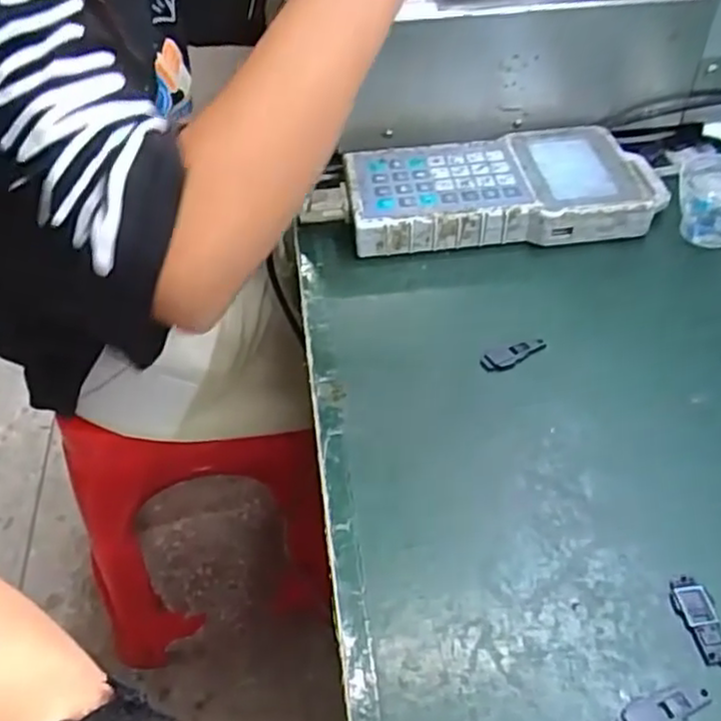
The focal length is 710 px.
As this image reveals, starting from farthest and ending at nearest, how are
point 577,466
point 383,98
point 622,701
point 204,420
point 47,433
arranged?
point 47,433 > point 204,420 > point 383,98 > point 577,466 > point 622,701

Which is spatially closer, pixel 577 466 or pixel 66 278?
pixel 577 466

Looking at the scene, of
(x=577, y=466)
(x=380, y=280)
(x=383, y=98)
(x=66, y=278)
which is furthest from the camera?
(x=66, y=278)

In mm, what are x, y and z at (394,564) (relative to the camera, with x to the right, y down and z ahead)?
(16, 96, 336)

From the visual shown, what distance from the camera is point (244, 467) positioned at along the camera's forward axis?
80.4 cm

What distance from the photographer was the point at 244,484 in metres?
1.208

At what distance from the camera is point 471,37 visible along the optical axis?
49.3 centimetres

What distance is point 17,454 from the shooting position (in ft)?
4.197

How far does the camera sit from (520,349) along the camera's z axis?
42.2cm

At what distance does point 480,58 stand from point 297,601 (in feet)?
2.502

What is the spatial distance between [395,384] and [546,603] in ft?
0.483

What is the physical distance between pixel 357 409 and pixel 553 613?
0.487 feet

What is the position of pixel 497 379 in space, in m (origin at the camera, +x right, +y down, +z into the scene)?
(0.079, 0.011, 0.412)

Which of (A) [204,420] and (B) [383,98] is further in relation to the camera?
(A) [204,420]

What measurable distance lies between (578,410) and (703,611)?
0.120 metres

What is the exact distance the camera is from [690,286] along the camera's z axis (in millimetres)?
467

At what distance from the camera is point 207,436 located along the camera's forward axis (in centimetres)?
73.5

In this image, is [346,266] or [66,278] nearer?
[346,266]

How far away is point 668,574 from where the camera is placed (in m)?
0.325

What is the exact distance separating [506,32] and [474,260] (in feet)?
0.530

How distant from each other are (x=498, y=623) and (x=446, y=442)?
103 mm

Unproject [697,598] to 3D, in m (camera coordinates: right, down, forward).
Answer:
(0.150, 0.106, 0.316)

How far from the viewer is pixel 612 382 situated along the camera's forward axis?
407mm
